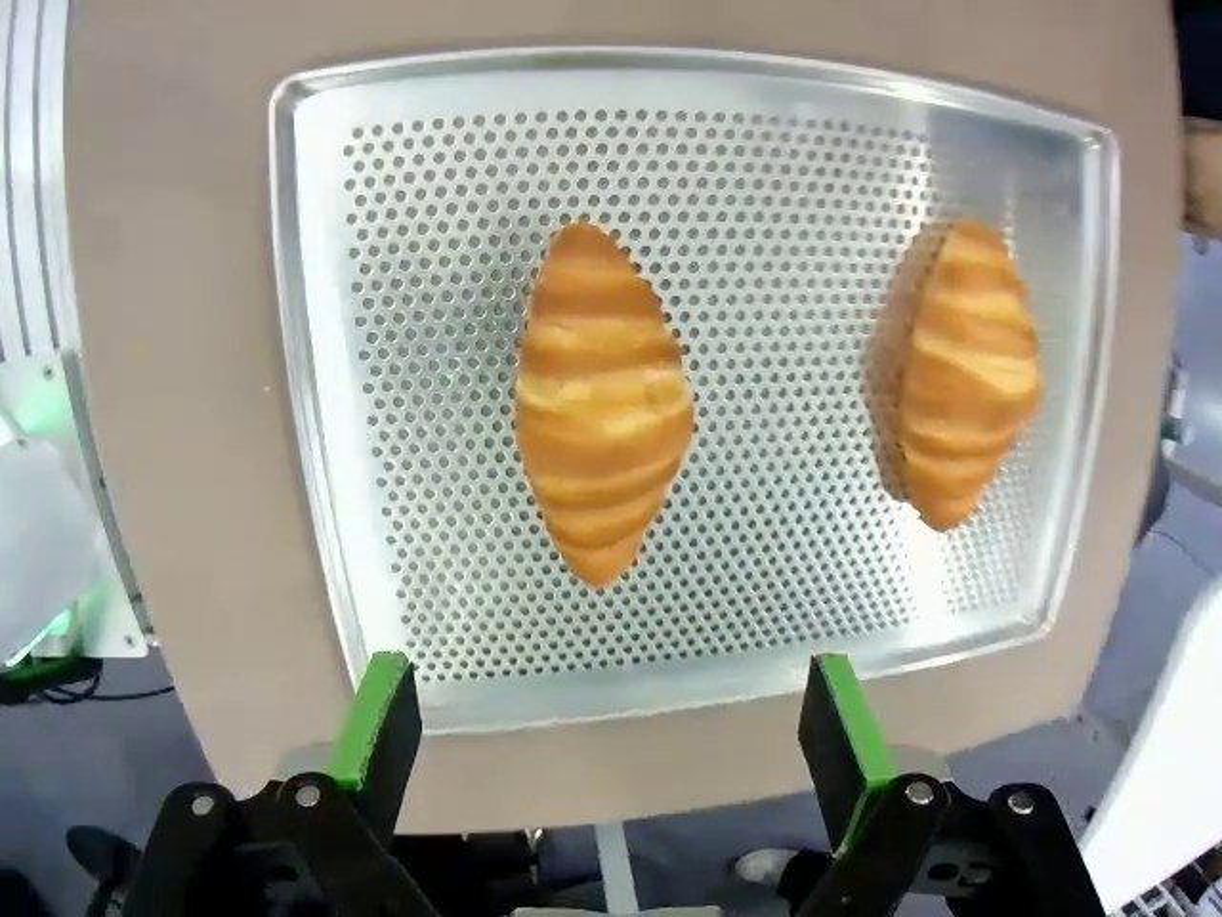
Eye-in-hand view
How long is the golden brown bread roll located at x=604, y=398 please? 5.6 inches
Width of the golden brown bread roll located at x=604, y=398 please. 2.6 inches
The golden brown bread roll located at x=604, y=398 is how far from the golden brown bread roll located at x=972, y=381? 6.2 inches
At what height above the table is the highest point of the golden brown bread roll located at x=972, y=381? 2.1 inches
